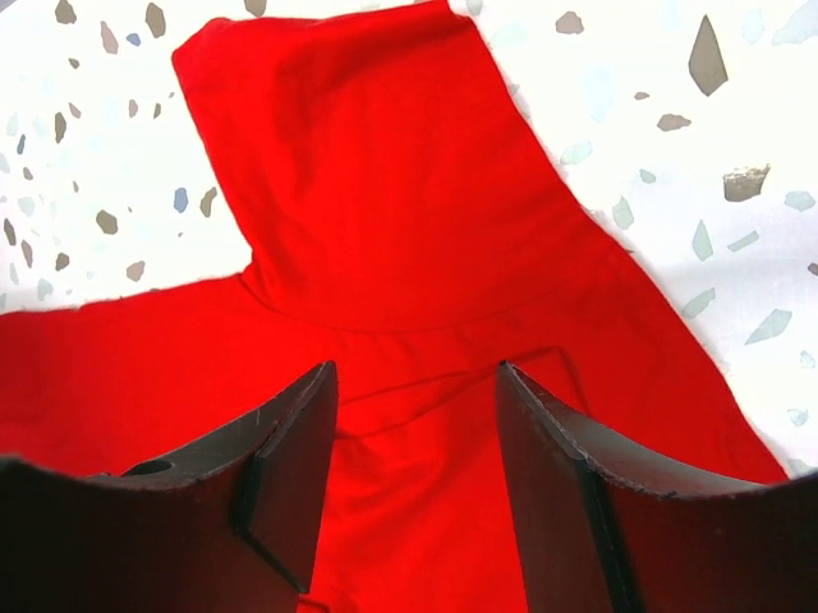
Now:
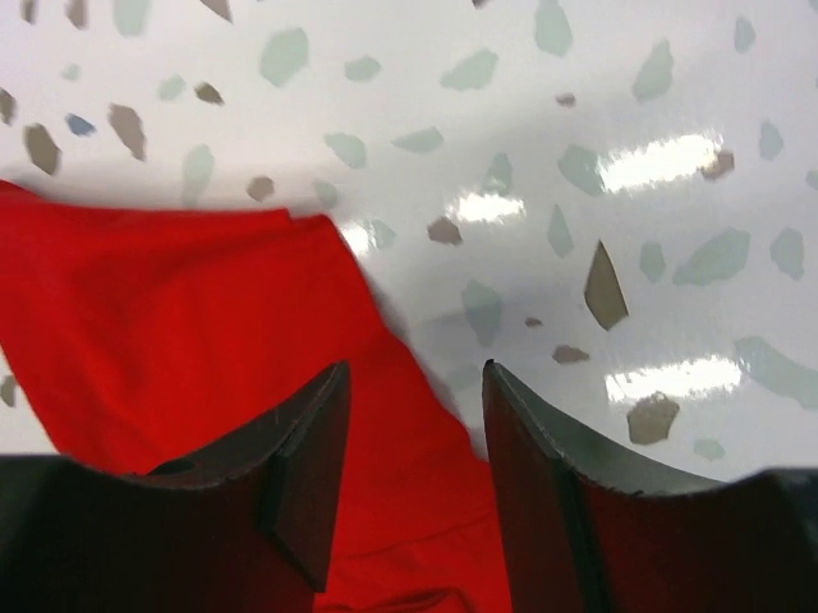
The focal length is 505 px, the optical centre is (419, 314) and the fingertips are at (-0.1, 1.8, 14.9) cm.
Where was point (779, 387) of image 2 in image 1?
out of view
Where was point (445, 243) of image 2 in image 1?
[569, 33]
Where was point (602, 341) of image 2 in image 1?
[703, 106]
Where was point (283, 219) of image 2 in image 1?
[443, 7]
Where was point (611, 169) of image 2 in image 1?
out of view
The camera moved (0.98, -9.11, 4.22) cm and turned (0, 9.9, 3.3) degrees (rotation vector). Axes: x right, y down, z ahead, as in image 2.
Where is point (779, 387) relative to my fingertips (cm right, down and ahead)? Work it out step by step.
Same point in image 1: out of view, so can't triangulate
Depth ≈ 15.0 cm
Right of the camera ≈ 10.9 cm
Down from the camera ≈ 2.2 cm
Offset = (right, down, depth) − fingertips = (10.9, 2.2, 15.0) − (-0.1, 1.8, 14.9) = (11.0, 0.4, 0.1) cm
Would the fingertips close on that exact spot? no
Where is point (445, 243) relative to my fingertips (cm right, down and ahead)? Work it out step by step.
Same point in image 1: (569, 33)
Lens distortion: small
Corrected for the turn = (569, 33) rotated by (0, -9.9, -3.3) degrees = (462, 37)
Disparity in y = 37 − 243 = -206 px
Pixels from centre = 37 − 314 = -277 px
Depth = (focal length × move down − pixels from centre × move ahead) ÷ disparity = (505 × (-9.11) − (-277) × 4.22) ÷ (-206) = (-4600.55 − (-1168.94)) ÷ (-206) = -3431.61 ÷ (-206) = 16.7 cm
Right of the camera = (x − centre x) × depth ÷ focal length = (445 − 419) × 16.7 ÷ 505 = 0.9 cm
Down from the camera = (y − centre y) × depth ÷ focal length = (243 − 314) × 16.7 ÷ 505 = -2.3 cm
Offset = (right, down, depth) − fingertips = (0.9, -2.3, 16.7) − (-0.1, 1.8, 14.9) = (1.0, -4.1, 1.8) cm
Would the fingertips close on that exact spot? no
